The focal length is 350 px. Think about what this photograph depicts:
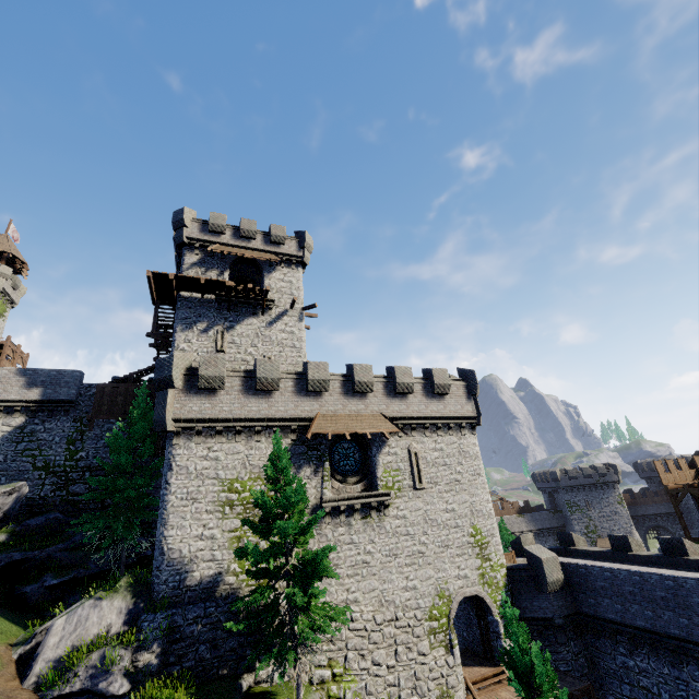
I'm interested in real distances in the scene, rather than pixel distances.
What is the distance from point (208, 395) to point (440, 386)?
1499 centimetres

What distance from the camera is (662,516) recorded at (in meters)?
61.3

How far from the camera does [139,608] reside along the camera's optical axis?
14.7 m

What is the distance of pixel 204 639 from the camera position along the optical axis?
14.6 m

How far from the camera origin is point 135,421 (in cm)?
2367

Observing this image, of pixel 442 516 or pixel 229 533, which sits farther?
pixel 442 516

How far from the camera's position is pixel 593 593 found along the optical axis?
20.0m

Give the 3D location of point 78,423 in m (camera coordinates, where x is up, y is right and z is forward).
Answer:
(-5.79, -21.31, 27.44)

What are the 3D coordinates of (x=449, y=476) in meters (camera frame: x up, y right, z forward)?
(-8.26, 6.49, 22.69)

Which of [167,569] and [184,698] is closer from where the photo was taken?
[184,698]

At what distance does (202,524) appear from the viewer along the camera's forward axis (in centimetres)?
1672

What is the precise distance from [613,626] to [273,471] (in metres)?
20.5

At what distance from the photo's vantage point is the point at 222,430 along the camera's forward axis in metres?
18.5

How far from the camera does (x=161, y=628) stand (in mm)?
14031

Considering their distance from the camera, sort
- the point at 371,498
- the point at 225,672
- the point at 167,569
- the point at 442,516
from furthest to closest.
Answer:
the point at 442,516
the point at 371,498
the point at 167,569
the point at 225,672

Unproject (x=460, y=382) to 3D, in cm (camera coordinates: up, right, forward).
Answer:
(-244, 812, 2559)

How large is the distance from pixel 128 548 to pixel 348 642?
54.8ft

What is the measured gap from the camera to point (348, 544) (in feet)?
61.7

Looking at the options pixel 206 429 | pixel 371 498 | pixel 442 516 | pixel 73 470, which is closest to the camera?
pixel 206 429

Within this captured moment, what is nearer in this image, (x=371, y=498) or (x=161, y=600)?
(x=161, y=600)

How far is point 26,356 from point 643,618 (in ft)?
241

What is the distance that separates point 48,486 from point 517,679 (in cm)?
3062

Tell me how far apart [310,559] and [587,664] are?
1931cm
